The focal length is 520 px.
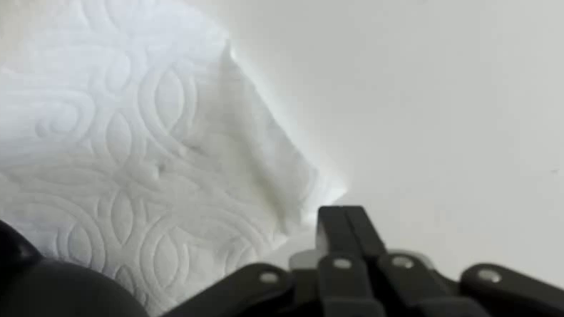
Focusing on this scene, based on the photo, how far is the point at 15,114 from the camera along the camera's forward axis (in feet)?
0.555

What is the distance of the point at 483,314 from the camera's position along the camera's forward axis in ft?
0.334

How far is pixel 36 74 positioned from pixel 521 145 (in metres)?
0.171

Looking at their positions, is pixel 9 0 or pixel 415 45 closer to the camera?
pixel 9 0

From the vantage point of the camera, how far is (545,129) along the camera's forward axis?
197 mm

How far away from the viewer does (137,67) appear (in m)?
0.174

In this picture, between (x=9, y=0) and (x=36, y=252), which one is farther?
(x=36, y=252)

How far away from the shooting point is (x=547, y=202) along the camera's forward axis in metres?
0.208

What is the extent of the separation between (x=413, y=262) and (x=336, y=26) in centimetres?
8.8

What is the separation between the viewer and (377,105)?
19.2 cm

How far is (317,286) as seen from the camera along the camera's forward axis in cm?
12.0

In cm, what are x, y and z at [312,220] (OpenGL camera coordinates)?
(1.2, -2.4, -20.4)

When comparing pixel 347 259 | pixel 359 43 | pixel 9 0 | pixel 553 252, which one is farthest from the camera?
pixel 553 252

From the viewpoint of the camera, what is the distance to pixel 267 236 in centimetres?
20.3

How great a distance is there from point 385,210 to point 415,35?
2.65 inches

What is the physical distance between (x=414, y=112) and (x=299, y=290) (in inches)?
3.70

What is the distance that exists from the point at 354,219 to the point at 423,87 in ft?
0.200

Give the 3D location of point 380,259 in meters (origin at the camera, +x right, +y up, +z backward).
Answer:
(0.025, -0.026, -0.133)

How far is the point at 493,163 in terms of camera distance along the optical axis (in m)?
0.202

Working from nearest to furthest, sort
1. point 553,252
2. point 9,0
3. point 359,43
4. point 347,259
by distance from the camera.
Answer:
point 347,259 < point 9,0 < point 359,43 < point 553,252

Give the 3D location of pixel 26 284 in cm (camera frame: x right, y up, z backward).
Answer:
(-9.1, -4.5, -17.8)

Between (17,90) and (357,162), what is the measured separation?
0.401 ft

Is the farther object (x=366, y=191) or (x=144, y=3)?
(x=366, y=191)
